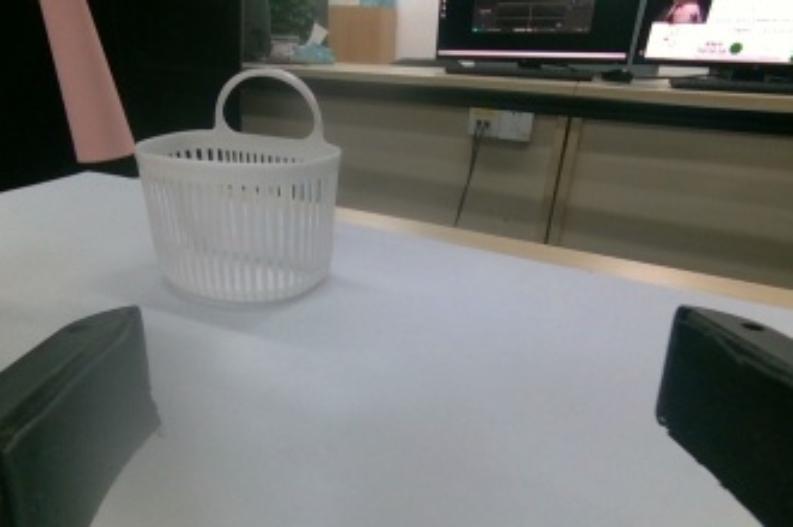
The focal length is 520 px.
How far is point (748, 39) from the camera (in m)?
1.364
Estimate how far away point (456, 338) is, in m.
0.311
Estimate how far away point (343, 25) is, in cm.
313.0
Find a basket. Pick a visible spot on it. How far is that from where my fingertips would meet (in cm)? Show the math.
Where the fingertips would meet: pixel (397, 317), depth ≈ 11.2 cm
Basket: pixel (238, 228), depth ≈ 31.7 cm
Forward = object depth - fingertip depth = 31.7 - 11.2 = 20.5 cm
Right of the fingertips ≈ -8.0 cm
Down from the fingertips ≈ -4.2 cm
Straight-line distance = √(forward² + right² + down²) = √(20.5² + (-8.0)² + (-4.2)²) = 22.4 cm
